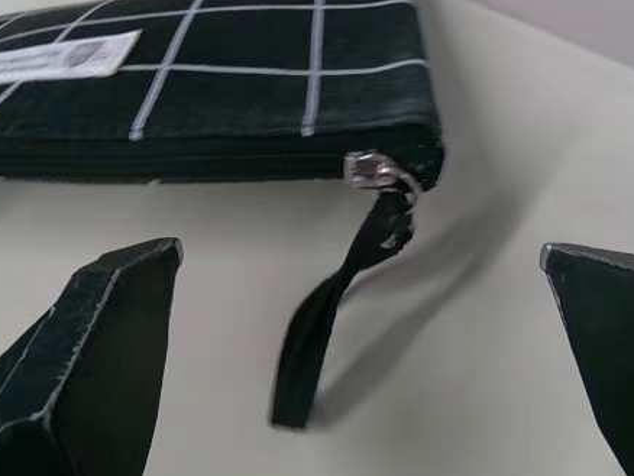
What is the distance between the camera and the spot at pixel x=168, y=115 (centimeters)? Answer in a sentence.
Relative to the camera, the spot at pixel x=168, y=115 sits at a depth of 13.9 centimeters.
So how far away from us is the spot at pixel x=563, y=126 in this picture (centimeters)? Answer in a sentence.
Seen from the camera, the spot at pixel x=563, y=126 lies at a depth of 17.2 centimeters.
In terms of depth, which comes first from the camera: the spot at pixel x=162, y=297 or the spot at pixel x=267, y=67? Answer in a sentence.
Of the spot at pixel x=267, y=67 and the spot at pixel x=162, y=297, the one nearer the lens is the spot at pixel x=162, y=297.
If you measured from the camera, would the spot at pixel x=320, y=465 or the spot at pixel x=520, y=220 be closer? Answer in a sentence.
Of the spot at pixel x=320, y=465 and the spot at pixel x=520, y=220, nearest the camera position is the spot at pixel x=320, y=465.
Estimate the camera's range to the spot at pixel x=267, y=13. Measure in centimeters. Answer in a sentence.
The distance between the lens and the spot at pixel x=267, y=13 is 16.9 centimeters.
